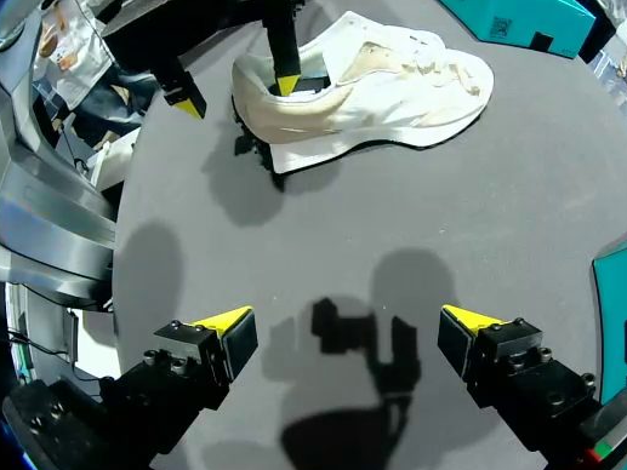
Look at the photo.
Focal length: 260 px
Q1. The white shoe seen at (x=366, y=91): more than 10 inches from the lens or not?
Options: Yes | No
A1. No

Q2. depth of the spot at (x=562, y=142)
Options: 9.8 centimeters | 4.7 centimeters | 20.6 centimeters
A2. 20.6 centimeters

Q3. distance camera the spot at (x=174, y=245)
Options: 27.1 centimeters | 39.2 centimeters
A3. 27.1 centimeters

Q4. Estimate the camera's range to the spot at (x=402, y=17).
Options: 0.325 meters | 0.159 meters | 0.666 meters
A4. 0.325 meters

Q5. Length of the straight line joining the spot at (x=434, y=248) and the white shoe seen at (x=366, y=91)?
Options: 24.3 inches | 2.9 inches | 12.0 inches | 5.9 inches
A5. 5.9 inches

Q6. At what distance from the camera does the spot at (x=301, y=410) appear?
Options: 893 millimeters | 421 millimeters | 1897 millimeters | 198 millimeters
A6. 198 millimeters

